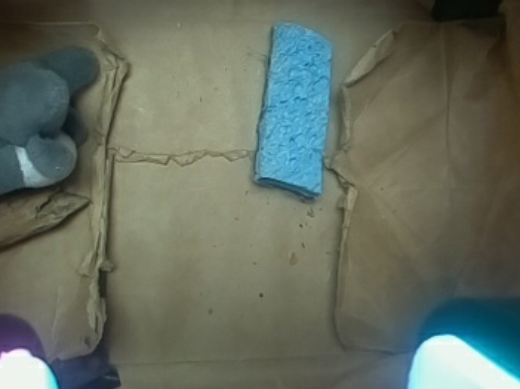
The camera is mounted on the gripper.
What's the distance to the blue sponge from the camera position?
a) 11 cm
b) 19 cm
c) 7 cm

b)

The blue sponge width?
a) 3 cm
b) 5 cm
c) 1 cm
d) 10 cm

a)

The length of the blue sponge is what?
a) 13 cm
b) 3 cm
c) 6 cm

c)

